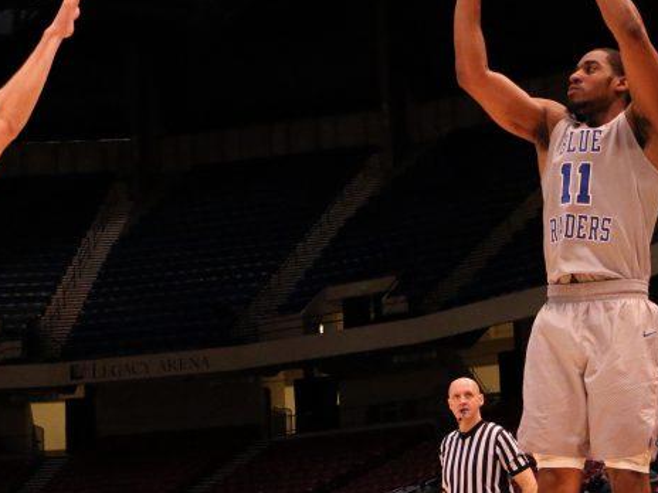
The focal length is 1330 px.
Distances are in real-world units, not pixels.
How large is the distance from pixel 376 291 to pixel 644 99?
25.4 meters

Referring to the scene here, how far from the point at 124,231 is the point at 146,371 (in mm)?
5299

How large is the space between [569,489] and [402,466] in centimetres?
2350

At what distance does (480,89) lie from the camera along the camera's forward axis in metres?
4.28

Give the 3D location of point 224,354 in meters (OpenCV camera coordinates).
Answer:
(-2.33, 2.44, 29.86)

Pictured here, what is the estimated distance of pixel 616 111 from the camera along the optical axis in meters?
4.36

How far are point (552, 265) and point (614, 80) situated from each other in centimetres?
65

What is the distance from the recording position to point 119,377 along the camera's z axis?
3038 cm

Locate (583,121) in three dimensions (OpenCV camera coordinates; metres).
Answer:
(0.84, -0.41, 4.36)

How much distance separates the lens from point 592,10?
1207 inches

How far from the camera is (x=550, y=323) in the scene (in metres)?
4.13

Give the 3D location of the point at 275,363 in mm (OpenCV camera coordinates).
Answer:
(-1181, 2618, 29673)

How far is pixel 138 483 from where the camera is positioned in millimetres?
31575

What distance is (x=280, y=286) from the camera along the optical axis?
31.3 metres

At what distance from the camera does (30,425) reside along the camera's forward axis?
3502 cm

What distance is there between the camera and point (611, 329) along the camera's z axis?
4028 mm
